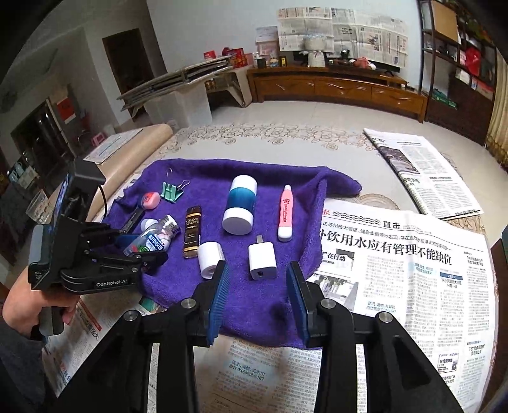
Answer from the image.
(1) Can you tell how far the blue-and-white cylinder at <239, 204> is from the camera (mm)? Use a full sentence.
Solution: Seen from the camera, the blue-and-white cylinder at <239, 204> lies at a depth of 228 mm.
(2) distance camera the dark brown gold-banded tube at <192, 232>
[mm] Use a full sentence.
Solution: Seen from the camera, the dark brown gold-banded tube at <192, 232> lies at a depth of 244 mm.
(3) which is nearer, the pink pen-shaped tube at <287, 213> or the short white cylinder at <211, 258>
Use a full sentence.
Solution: Between the pink pen-shaped tube at <287, 213> and the short white cylinder at <211, 258>, the lens is nearest to the short white cylinder.
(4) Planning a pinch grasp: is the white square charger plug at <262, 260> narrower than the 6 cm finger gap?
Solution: yes
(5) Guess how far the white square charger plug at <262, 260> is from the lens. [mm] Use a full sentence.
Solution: The white square charger plug at <262, 260> appears at a camera distance of 184 mm.
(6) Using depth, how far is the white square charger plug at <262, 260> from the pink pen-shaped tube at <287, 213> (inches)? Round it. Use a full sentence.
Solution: Going straight from the white square charger plug at <262, 260> to the pink pen-shaped tube at <287, 213> covers 3 in.
